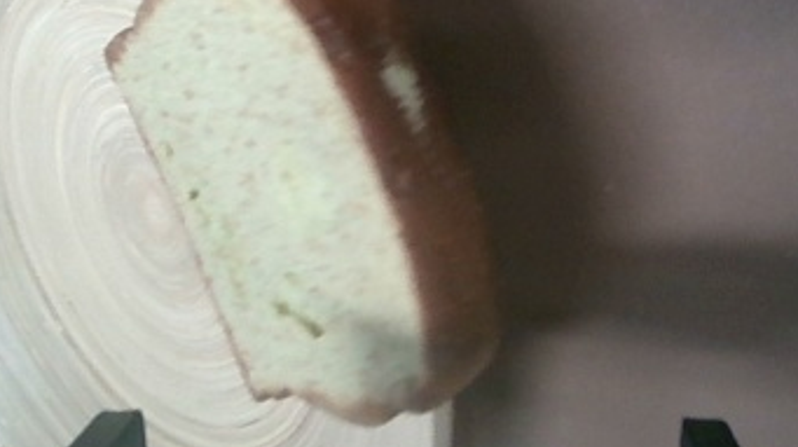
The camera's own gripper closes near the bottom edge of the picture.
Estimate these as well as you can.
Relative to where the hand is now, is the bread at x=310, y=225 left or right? left
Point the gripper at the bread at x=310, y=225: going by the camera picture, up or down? up
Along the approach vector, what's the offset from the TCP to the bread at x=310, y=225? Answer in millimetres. 31
